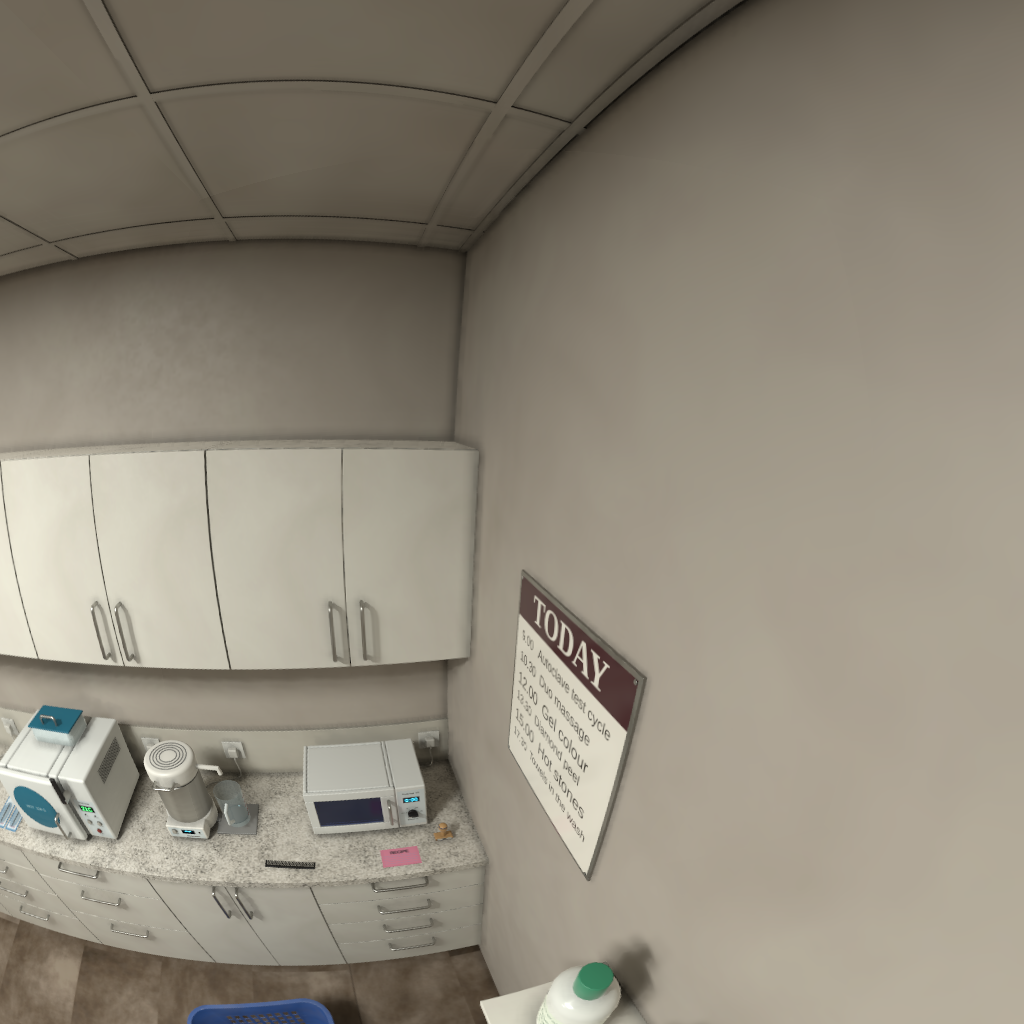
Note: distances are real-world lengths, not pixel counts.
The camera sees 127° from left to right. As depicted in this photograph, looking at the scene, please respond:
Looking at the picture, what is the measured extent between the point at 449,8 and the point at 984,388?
67.4 cm

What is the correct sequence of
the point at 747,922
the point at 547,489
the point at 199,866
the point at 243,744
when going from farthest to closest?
the point at 243,744
the point at 199,866
the point at 547,489
the point at 747,922

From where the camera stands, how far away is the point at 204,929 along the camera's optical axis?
93.6 centimetres

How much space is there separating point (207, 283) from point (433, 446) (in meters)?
0.889

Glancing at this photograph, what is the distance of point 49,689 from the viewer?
3.471ft

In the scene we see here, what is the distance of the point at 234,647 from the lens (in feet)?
3.456

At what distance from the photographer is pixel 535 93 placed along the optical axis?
0.511 meters

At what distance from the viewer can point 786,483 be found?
345mm

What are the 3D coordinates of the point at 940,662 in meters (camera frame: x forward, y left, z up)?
(0.203, -0.288, -0.101)

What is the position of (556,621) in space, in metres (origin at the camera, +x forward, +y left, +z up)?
(0.758, -0.075, -0.184)

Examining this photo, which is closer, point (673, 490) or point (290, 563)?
point (673, 490)

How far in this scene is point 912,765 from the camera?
0.207 metres

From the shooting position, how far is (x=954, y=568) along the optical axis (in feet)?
0.659

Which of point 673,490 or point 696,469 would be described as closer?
point 696,469

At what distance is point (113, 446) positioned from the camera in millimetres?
1016

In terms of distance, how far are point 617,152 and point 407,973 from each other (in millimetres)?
2710

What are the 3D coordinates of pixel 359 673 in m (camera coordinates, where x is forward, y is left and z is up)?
(1.509, 0.540, -0.572)

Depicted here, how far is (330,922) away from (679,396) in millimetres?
1916

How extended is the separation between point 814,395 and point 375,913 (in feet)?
6.201

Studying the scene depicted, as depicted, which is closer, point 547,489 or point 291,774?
point 547,489

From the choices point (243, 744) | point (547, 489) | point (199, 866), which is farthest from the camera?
point (243, 744)

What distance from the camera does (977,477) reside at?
185 mm

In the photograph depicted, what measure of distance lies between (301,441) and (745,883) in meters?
1.368
